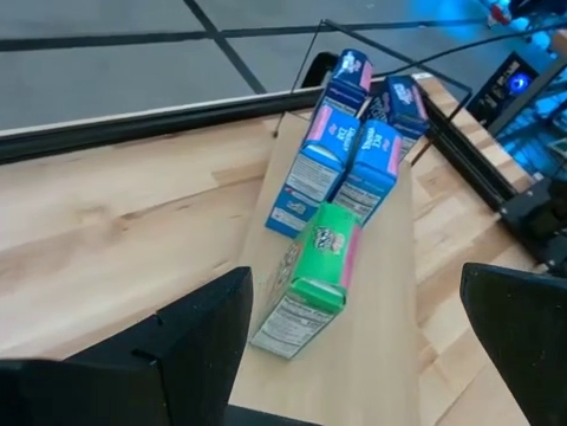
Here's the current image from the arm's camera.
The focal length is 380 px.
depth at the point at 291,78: 2234 mm.
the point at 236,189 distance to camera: 494 mm.
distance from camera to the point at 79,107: 1622 mm.
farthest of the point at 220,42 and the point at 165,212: The point at 220,42.
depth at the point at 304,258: 255 mm.
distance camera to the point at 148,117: 486 mm.
